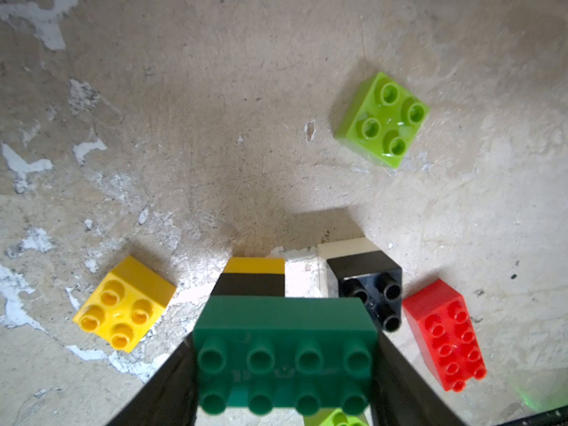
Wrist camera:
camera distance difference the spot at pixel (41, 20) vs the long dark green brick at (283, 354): 0.025 m.
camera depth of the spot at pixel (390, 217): 0.148 m.
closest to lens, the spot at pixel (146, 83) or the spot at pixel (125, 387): The spot at pixel (146, 83).
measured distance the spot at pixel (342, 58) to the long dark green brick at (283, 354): 0.131 m.
